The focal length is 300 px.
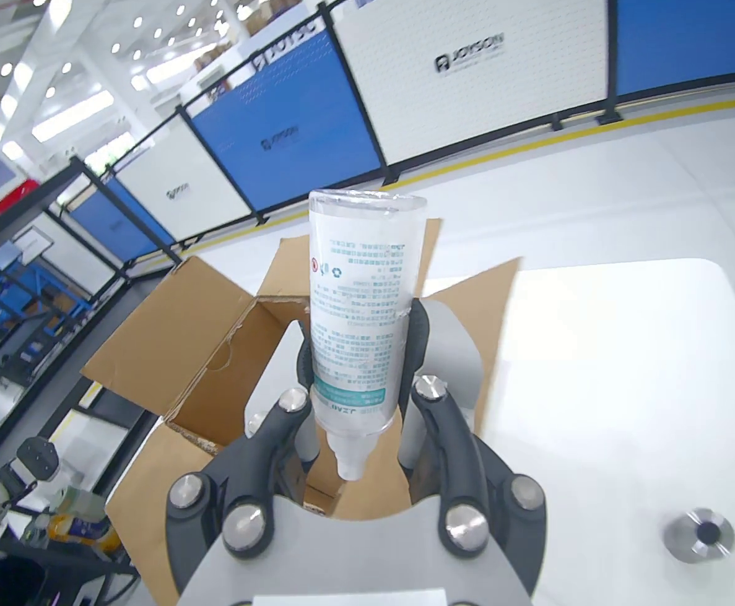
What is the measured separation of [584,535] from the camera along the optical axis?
26.2 cm

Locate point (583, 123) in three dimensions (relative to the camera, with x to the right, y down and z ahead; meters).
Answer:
(1.397, -1.160, 1.840)

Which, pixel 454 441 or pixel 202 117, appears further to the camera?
pixel 202 117

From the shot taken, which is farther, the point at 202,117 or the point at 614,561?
the point at 202,117

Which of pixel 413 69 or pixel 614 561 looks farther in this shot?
pixel 413 69

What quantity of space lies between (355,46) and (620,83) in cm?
168.6

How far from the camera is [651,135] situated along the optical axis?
1.506 m

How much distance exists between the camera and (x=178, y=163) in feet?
9.542

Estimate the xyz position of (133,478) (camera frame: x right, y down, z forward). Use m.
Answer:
(-0.273, 0.205, 0.334)

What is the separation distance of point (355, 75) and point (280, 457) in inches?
101.66

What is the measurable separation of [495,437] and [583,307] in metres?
0.221

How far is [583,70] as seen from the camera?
1.678 m

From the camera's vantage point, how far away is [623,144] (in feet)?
5.114

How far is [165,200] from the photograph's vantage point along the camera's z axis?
10.783ft

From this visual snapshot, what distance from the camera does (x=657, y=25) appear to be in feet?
4.568

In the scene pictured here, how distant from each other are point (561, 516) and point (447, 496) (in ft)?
1.078

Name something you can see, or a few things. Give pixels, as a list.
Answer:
- clear bottle [364, 291]

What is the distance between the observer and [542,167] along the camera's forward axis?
1737 mm
